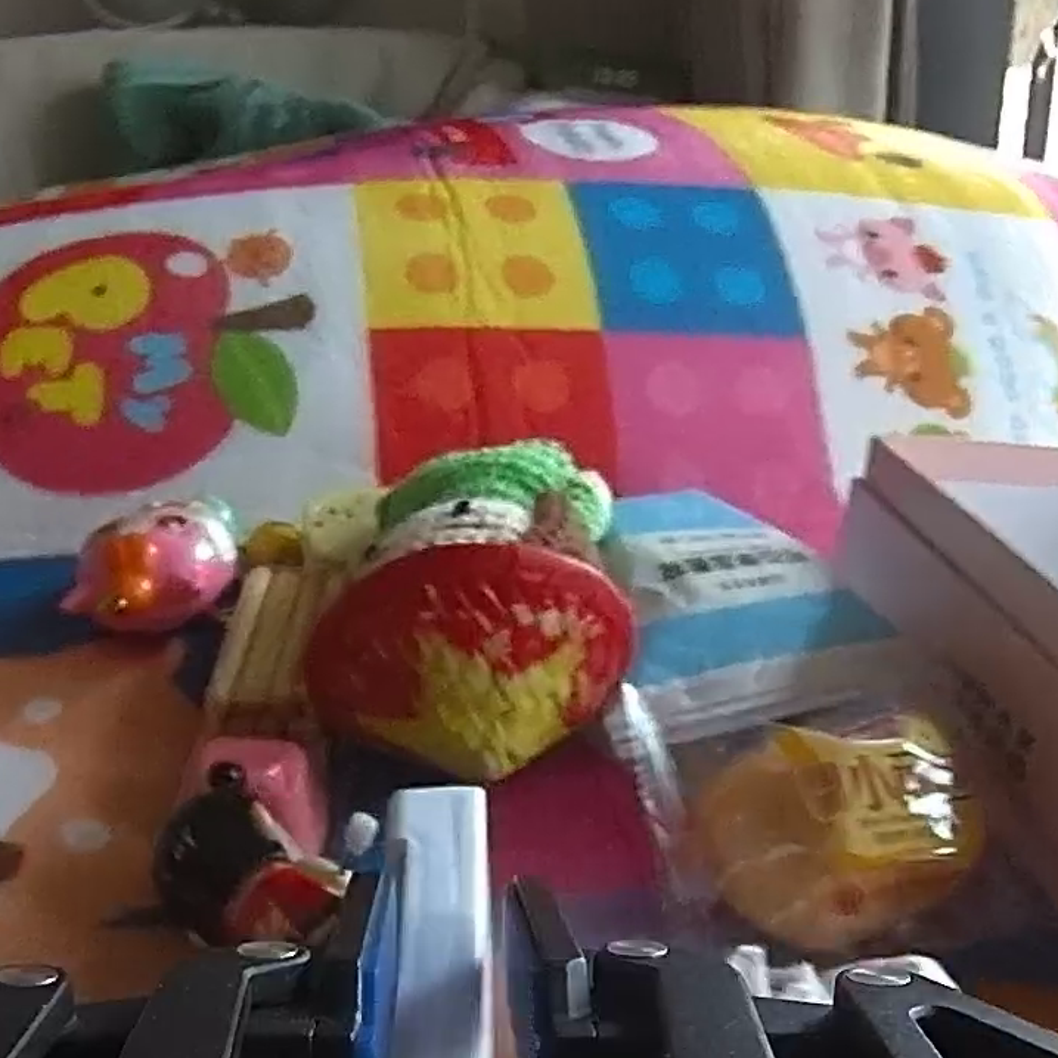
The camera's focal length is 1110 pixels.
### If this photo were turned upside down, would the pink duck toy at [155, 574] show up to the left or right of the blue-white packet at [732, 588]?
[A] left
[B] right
B

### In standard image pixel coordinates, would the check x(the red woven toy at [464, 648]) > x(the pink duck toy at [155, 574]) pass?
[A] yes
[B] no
A

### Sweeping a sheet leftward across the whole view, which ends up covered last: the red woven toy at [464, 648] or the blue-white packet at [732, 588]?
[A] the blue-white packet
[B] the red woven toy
B

